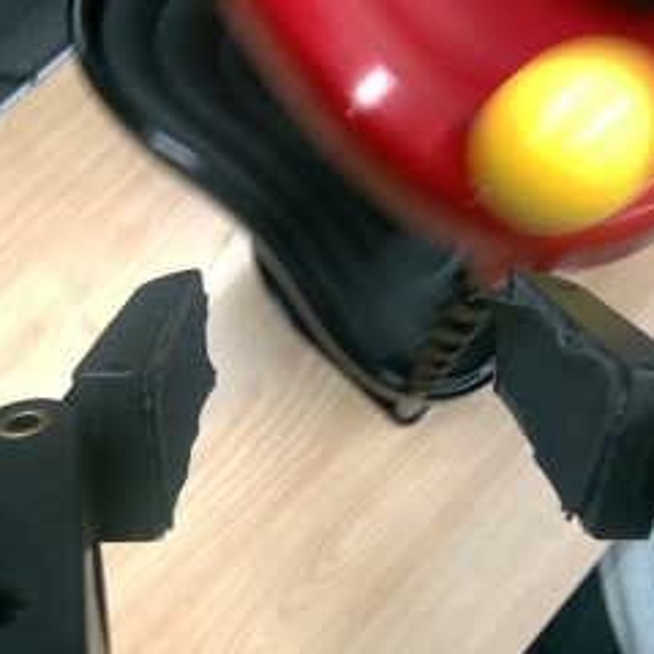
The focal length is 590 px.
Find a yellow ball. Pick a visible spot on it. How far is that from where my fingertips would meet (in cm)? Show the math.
Where the fingertips would meet: at (337, 301), depth: about 10.8 cm
Yellow ball: at (576, 132), depth: about 9.2 cm
Ahead = object depth - fingertip depth = 9.2 - 10.8 = -1.6 cm
Right of the fingertips: about 3.7 cm
Down from the fingertips: about -2.6 cm
Distance = sqrt(ahead^2 + right^2 + down^2) = sqrt((-1.6)^2 + 3.7^2 + (-2.6)^2) = 4.8 cm
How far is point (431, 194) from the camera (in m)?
0.117
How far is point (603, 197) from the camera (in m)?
0.096
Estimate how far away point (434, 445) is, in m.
0.424
